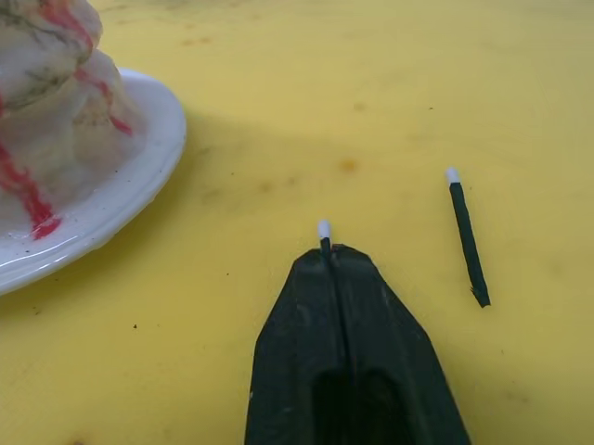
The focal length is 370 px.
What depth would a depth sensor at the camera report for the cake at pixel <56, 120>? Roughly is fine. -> approx. 9 centimeters
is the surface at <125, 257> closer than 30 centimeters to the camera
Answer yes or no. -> yes
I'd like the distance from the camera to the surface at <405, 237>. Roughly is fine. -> approx. 11 centimeters
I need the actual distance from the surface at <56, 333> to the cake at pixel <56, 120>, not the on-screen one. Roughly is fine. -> approx. 6 centimeters
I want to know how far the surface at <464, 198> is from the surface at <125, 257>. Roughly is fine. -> approx. 11 centimeters
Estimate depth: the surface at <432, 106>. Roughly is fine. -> approx. 15 centimeters
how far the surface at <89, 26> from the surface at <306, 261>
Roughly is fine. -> approx. 9 centimeters
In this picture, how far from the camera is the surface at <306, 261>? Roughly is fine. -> approx. 9 centimeters
